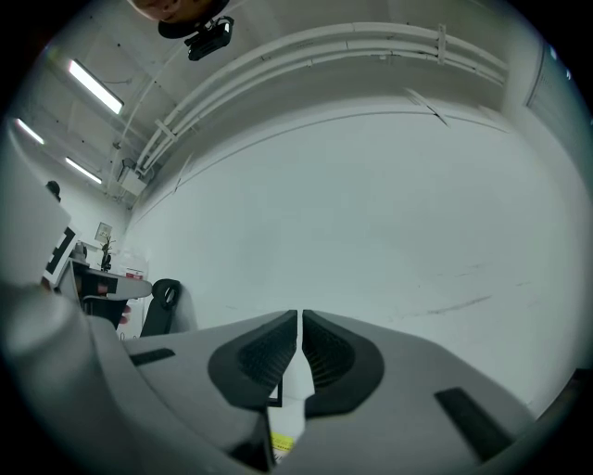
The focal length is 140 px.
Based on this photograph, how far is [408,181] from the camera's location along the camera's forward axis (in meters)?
0.453

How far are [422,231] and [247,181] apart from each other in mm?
880

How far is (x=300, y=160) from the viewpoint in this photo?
0.682 m

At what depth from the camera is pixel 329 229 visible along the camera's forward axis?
50.1 cm

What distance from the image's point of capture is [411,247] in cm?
38.2

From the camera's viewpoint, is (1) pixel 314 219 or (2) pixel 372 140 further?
(2) pixel 372 140

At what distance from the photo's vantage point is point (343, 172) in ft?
1.861

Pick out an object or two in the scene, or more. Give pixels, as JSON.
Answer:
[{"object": "book", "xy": [281, 446]}]

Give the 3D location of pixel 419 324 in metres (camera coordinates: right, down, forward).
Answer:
(0.355, 0.247, 0.300)

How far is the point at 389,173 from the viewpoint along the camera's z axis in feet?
1.615

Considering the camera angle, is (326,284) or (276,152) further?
(276,152)

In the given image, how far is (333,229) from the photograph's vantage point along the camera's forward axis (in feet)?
1.626

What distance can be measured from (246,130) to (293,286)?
1.559 metres

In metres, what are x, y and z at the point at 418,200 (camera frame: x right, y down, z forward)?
(0.443, -0.149, 0.417)

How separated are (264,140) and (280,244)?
0.854 m

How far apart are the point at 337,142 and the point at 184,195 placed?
1378 mm

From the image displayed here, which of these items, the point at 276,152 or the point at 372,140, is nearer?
the point at 372,140

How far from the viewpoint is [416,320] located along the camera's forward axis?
1.009 ft
